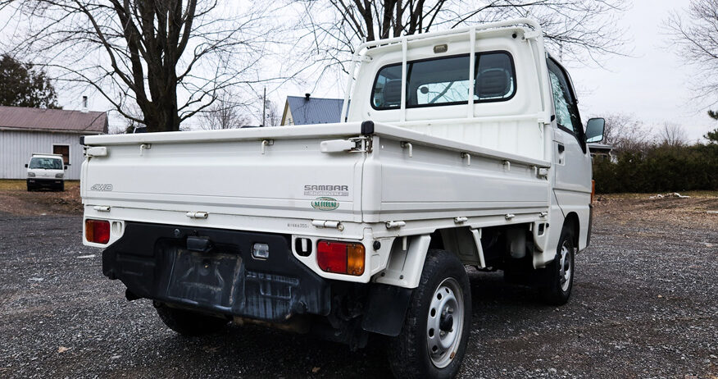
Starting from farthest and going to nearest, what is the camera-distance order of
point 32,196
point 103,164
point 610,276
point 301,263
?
point 32,196
point 610,276
point 103,164
point 301,263

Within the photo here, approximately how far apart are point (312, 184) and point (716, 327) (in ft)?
13.4

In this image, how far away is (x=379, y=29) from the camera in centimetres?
1474

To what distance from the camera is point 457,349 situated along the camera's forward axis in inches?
122

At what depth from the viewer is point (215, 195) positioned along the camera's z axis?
277 centimetres

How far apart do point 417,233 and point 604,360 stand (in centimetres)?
198

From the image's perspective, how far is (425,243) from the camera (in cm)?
271

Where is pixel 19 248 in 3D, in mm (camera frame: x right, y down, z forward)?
(-5493, 948, 8195)

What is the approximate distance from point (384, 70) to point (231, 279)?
3.15 metres

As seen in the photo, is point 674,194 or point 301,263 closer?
point 301,263

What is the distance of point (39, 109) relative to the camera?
109ft

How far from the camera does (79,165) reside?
1230 inches

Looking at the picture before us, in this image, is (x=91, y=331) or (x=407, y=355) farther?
(x=91, y=331)

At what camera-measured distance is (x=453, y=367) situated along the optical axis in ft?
9.97

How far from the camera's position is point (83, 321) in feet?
14.0

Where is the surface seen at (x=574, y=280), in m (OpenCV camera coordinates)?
(2.78, 1.17, 6.53)

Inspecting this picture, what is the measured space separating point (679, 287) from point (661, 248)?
415 centimetres

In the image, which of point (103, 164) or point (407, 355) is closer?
point (407, 355)

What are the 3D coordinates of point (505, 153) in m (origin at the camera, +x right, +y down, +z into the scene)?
(1.00, -0.24, 3.46)

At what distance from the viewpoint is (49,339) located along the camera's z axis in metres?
3.82

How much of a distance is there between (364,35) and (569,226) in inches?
434

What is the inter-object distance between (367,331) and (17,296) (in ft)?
14.1

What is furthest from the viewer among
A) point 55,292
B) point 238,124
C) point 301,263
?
point 238,124
